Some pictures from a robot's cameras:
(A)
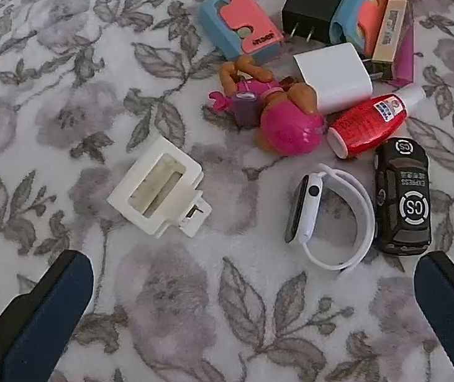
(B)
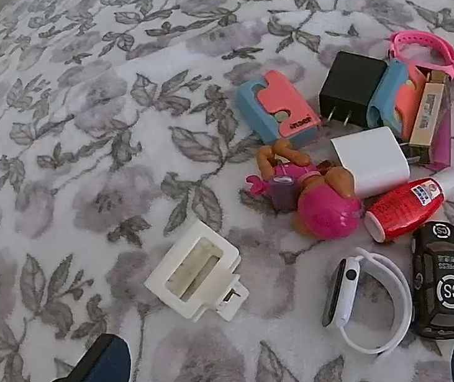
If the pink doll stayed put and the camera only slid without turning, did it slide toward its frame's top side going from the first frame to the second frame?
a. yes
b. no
a

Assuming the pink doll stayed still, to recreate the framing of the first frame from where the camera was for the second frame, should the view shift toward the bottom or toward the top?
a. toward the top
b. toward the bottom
b

